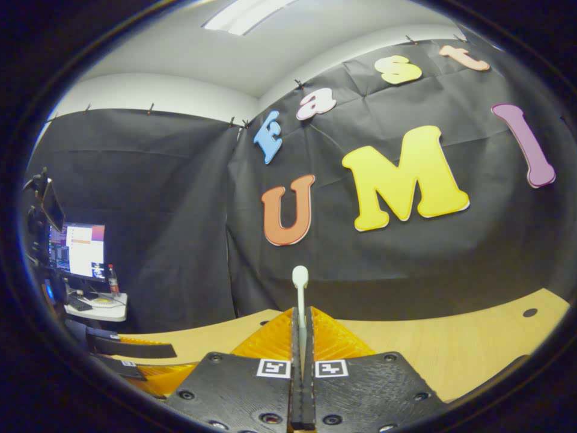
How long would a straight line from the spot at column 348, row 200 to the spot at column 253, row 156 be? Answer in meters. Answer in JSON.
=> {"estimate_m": 0.82}
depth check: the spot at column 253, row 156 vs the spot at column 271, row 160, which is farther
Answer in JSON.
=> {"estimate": "spot at column 253, row 156"}
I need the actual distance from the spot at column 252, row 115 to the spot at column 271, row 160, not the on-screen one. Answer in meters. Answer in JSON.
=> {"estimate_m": 1.35}
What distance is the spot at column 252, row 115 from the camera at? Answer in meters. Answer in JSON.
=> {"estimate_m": 1.92}
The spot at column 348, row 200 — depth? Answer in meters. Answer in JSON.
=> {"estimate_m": 0.63}
